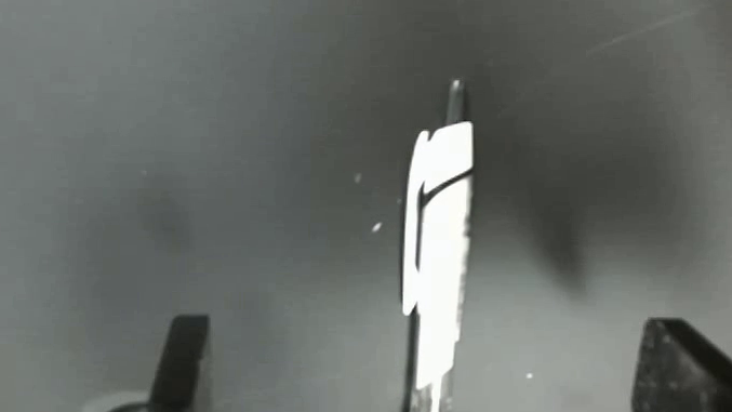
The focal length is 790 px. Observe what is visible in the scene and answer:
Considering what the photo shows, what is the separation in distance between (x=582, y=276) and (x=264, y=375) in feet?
0.275

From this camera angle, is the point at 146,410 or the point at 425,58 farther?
the point at 425,58

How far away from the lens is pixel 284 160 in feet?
0.633

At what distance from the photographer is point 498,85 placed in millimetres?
192

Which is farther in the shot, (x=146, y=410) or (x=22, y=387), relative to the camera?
(x=22, y=387)

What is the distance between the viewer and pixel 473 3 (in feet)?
0.617

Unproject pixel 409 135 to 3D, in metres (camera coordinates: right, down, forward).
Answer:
(0.010, -0.017, 0.193)

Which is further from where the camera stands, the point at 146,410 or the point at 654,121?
the point at 654,121

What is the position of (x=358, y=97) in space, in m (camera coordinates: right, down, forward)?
(-0.002, -0.026, 0.191)

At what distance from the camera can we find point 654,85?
0.193m

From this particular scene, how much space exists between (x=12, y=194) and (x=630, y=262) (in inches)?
6.06

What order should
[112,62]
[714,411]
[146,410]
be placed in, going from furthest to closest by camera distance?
[112,62] > [714,411] > [146,410]

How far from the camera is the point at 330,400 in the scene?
20.6 cm

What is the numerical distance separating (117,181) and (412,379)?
0.295 ft

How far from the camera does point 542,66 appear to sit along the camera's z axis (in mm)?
191

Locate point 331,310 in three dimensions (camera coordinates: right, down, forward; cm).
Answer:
(-0.9, 2.7, 20.1)

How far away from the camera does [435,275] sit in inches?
7.72

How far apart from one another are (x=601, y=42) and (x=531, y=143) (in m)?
0.027

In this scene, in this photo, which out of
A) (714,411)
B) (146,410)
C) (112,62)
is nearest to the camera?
(146,410)

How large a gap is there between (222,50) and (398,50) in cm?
4.1

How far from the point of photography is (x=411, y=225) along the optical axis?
0.195m

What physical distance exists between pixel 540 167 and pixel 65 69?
11.6 centimetres

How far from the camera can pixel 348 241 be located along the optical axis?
0.648 ft
